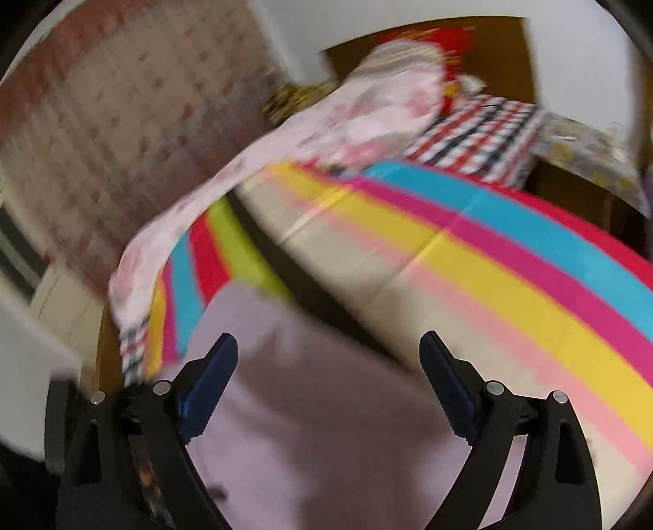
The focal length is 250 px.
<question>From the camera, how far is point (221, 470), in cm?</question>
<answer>Around 12.6 centimeters.</answer>
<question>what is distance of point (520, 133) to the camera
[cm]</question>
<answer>Around 60.5 centimeters.</answer>
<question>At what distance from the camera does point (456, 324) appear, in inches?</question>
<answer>Around 7.2 inches.</answer>
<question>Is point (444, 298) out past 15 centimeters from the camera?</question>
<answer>Yes.</answer>
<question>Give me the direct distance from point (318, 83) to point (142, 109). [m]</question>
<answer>Around 1.378 meters.</answer>
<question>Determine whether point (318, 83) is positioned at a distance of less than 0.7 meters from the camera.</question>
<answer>No.</answer>
